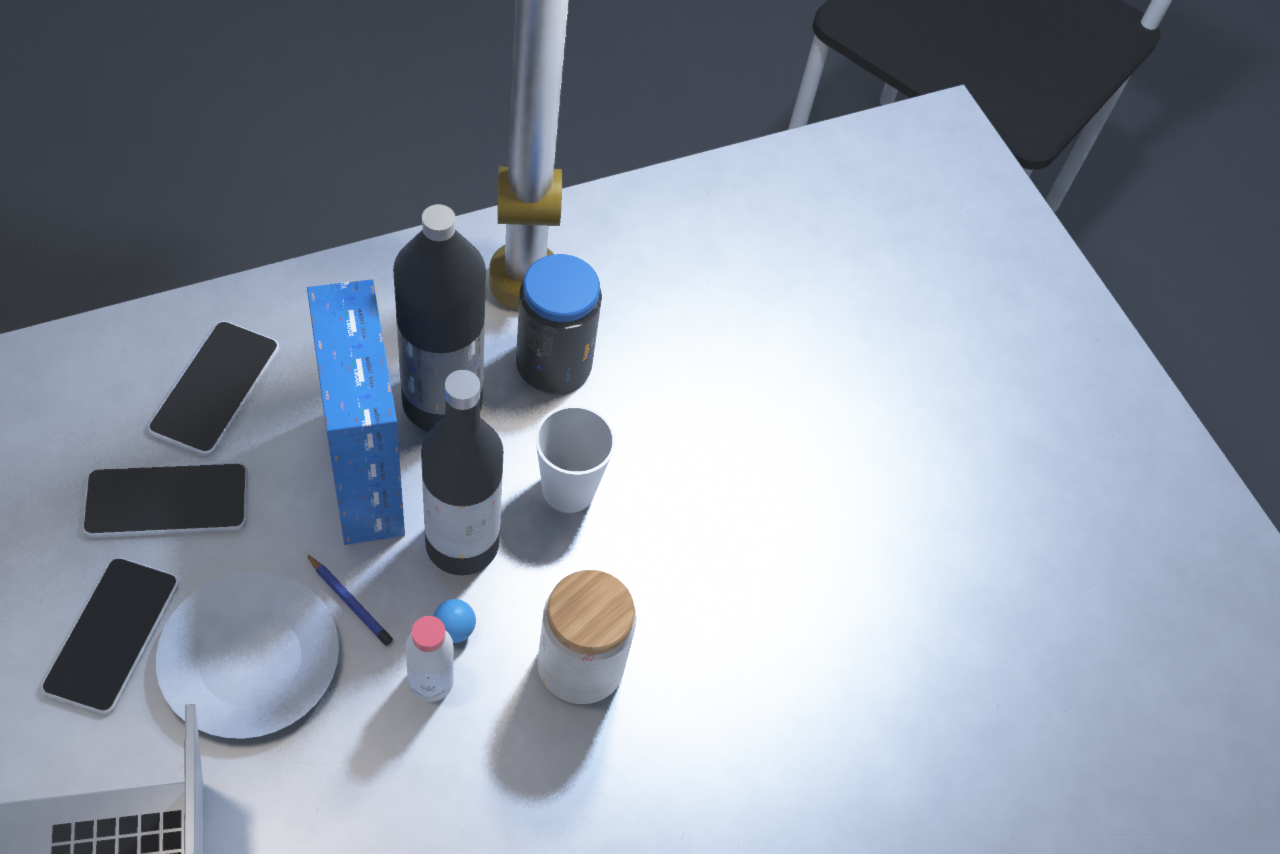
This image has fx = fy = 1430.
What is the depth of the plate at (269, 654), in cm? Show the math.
Physical span ≈ 17.0 cm
Endpoints: (156, 654), (337, 654)
Span in the image = 337 − 156 = 181 px
Distance from the camera = focal length × physical span / span in the image = 1430 × 17.0 / 181 = 134.3 cm
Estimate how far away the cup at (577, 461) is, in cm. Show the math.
Physical span ≈ 10.9 cm
Endpoints: (570, 405), (584, 507)
Span in the image = √((584 − 570)² + (507 − 405)²) = 103 px
Distance from the camera = focal length × physical span / span in the image = 1430 × 10.9 / 103 = 151.3 cm
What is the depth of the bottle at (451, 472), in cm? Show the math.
Physical span ≈ 7.3 cm
Endpoints: (422, 472), (502, 472)
Span in the image = 502 − 422 = 80 px
Distance from the camera = focal length × physical span / span in the image = 1430 × 7.3 / 80 = 130.5 cm
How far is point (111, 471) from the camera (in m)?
1.473
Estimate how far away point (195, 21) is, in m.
2.727
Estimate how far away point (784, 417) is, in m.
1.605
